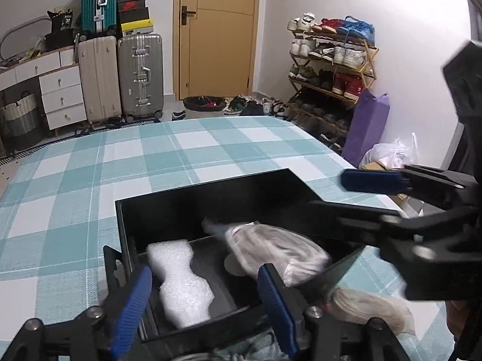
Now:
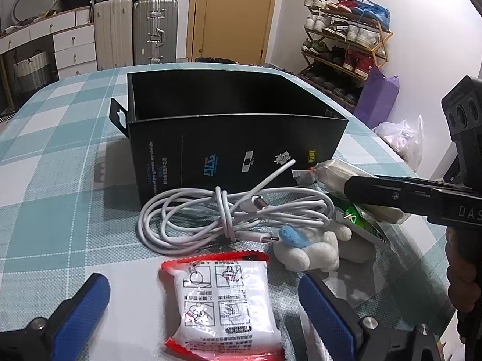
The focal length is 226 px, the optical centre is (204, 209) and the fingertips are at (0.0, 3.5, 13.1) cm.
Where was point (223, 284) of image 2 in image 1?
out of view
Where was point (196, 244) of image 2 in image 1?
out of view
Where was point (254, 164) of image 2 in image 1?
[269, 321]
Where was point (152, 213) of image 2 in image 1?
out of view
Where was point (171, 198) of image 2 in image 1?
out of view
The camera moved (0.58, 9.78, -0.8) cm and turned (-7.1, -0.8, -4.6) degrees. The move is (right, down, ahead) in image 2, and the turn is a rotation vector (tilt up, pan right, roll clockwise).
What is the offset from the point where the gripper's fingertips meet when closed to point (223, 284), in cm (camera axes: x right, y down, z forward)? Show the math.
Same point in image 1: out of view, so can't triangulate
Depth by eye ≈ 10.9 cm
Right of the camera ≈ 0.9 cm
Down from the camera ≈ 3.8 cm
From the fingertips = (right, down, depth) - fingertips = (0.9, 3.8, 10.9) - (0.0, 3.5, 13.1) = (0.9, 0.3, -2.2) cm
If I closed now, would that point be between the fingertips? yes
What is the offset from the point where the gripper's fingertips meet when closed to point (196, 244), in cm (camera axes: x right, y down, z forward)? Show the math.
Same point in image 1: out of view, so can't triangulate
Depth by eye ≈ 14.1 cm
Right of the camera = (x - centre x) · depth / focal length = (196 - 204) · 14.1 / 226 = -0.5 cm
Down from the camera = (y - centre y) · depth / focal length = (244 - 209) · 14.1 / 226 = 2.2 cm
From the fingertips = (right, down, depth) - fingertips = (-0.5, 2.2, 14.1) - (0.0, 3.5, 13.1) = (-0.5, -1.3, 1.0) cm
If I closed now, would that point be between the fingertips? maybe
